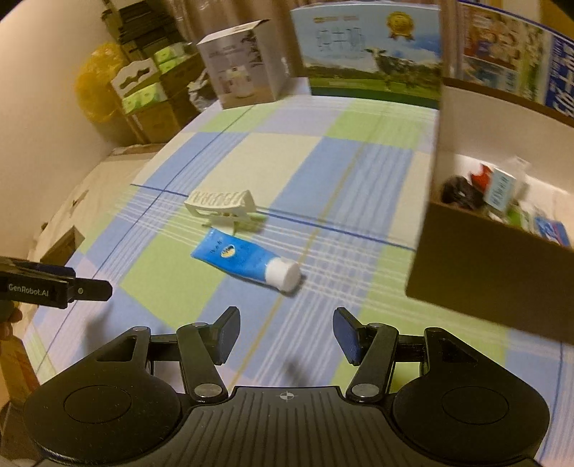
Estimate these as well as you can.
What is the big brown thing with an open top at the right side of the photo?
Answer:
It is an open cardboard box with some small items inside.
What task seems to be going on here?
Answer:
The gripper seems to be about to pick up an item from the table, perhaps to put it in the box.
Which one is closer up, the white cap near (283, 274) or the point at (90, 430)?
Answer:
The point at (90, 430) is closer to the camera.
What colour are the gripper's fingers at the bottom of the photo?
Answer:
Black
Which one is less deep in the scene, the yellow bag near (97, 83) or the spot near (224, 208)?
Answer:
The spot near (224, 208) is closer.
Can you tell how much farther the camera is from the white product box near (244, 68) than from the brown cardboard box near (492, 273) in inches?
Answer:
That's about 12.7 inches.
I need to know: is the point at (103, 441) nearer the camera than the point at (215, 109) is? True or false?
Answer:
true
